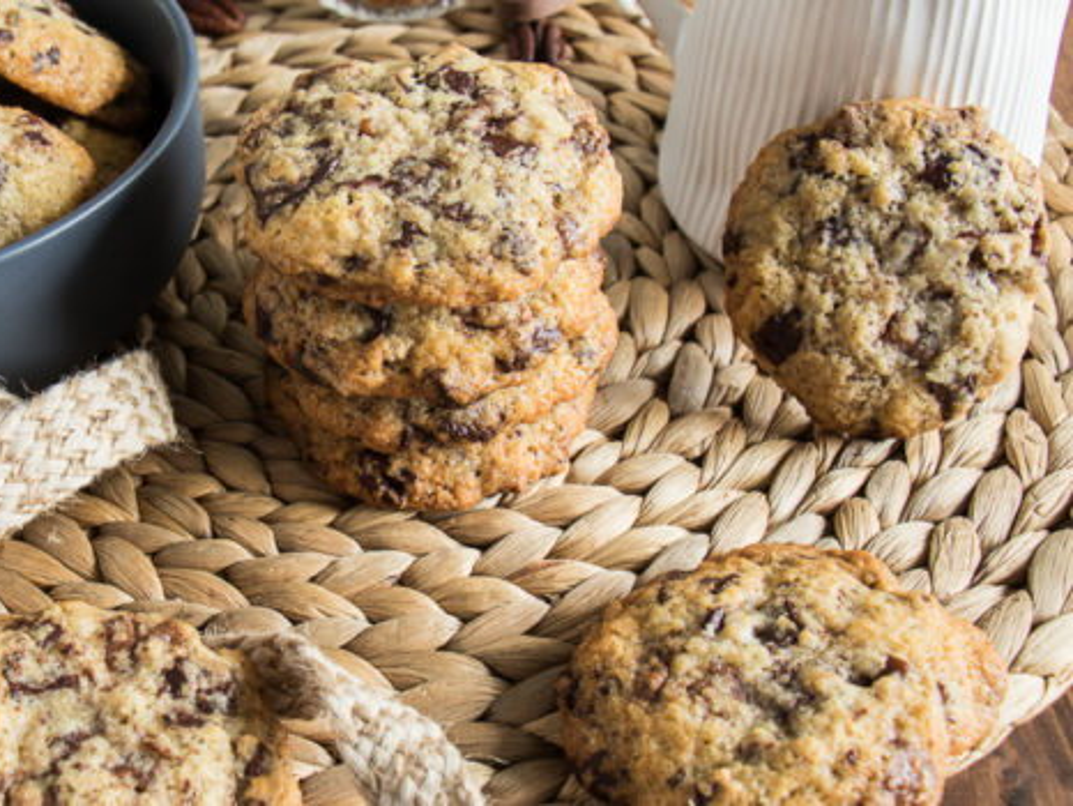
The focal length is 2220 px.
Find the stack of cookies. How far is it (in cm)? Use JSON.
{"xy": [431, 272], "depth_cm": 41.4}
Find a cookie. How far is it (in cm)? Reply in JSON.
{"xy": [429, 180], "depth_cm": 42.5}
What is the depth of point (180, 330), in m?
0.50
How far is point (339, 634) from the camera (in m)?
0.44
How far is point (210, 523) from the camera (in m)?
0.46
